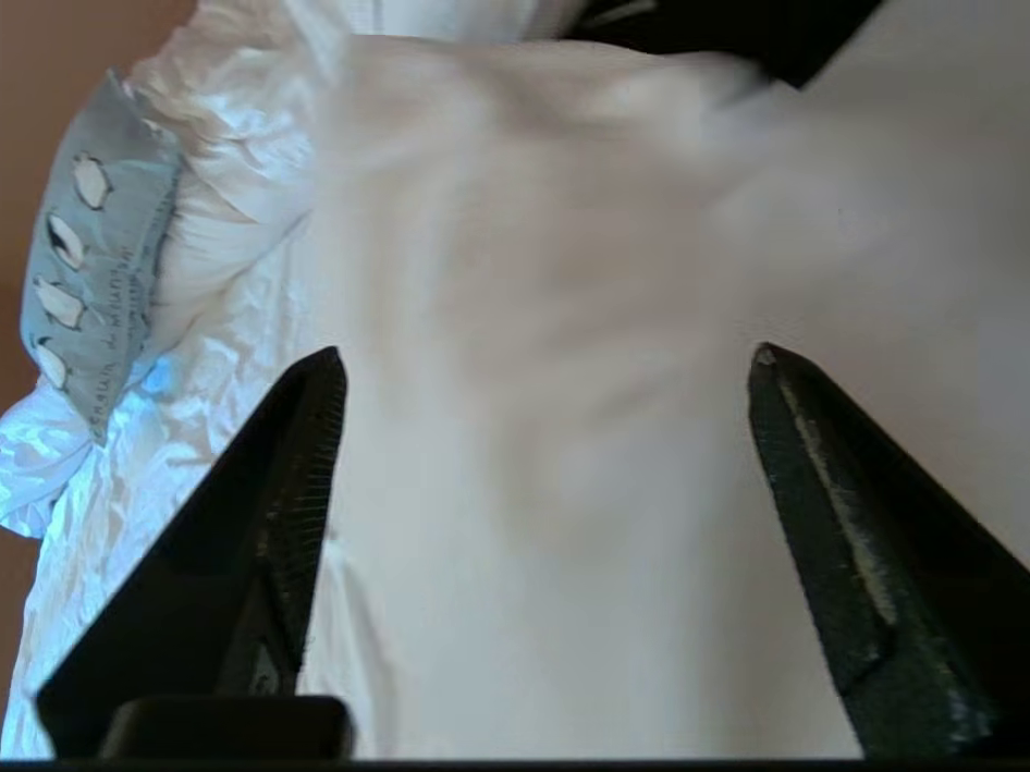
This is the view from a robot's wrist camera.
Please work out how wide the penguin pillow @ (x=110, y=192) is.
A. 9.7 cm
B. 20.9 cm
B. 20.9 cm
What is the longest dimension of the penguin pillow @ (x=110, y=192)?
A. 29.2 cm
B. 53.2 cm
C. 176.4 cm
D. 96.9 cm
B. 53.2 cm
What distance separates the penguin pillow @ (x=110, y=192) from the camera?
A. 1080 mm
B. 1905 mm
A. 1080 mm
